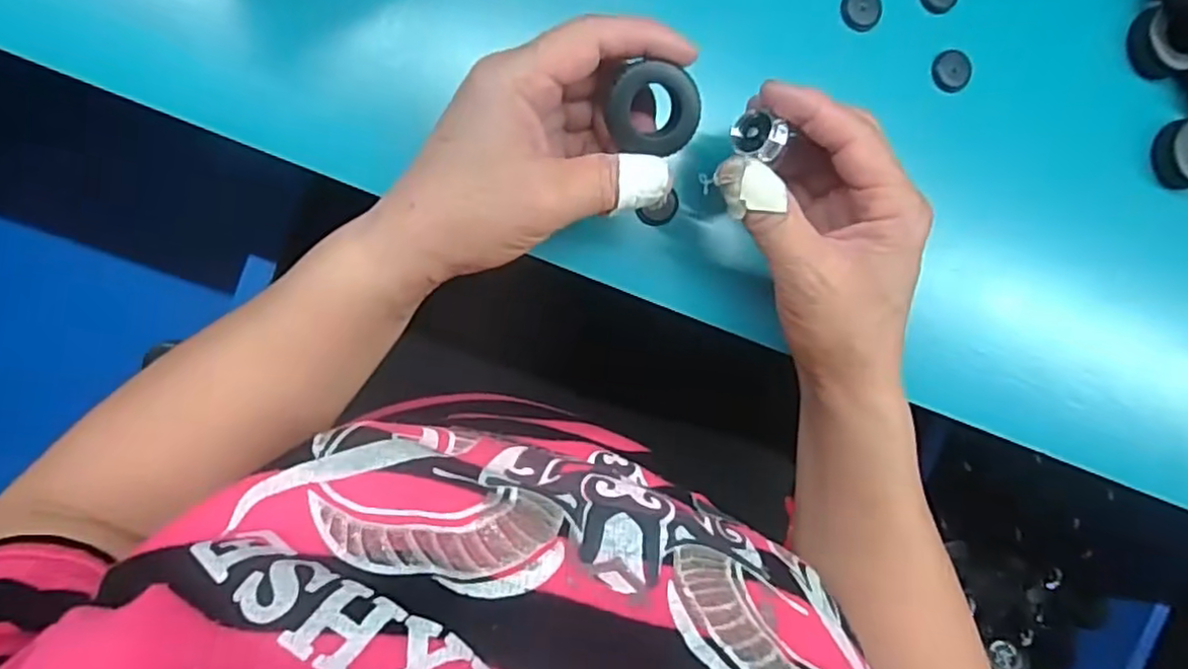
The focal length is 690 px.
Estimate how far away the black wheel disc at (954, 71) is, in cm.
36.9
